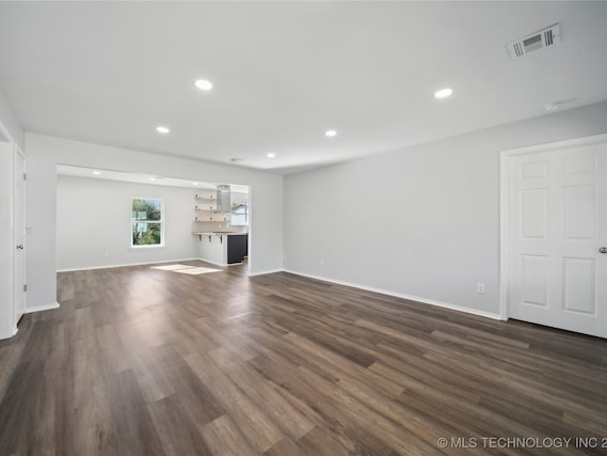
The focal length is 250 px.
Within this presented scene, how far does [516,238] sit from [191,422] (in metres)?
3.95

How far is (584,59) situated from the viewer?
2.03m

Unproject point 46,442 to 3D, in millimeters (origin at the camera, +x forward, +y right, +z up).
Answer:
(1296, -1441, -1195)

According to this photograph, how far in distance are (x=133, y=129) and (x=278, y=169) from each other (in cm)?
305

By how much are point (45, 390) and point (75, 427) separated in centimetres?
61

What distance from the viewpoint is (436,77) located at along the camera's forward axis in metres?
2.19

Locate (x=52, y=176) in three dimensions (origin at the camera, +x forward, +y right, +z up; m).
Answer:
(3.42, -3.71, 0.76)

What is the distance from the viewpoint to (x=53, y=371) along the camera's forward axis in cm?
194

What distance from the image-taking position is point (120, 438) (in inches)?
53.1

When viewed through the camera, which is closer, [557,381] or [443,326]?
[557,381]

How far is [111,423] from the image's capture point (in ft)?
4.76

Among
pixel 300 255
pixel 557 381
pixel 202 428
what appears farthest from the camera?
pixel 300 255

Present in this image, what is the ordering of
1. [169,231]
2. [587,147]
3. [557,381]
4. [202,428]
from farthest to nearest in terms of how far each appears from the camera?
1. [169,231]
2. [587,147]
3. [557,381]
4. [202,428]

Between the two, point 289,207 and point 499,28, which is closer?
point 499,28

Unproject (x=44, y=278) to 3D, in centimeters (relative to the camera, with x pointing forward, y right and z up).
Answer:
(332, -373, -72)

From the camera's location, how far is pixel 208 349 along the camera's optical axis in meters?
2.37

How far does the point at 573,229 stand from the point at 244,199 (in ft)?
29.0

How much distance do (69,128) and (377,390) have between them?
15.4 ft

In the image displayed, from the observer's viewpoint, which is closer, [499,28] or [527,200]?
[499,28]

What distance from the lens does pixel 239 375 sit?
1980 millimetres

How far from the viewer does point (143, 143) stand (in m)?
3.80

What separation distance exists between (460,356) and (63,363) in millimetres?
3584

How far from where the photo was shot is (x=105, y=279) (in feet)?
17.2
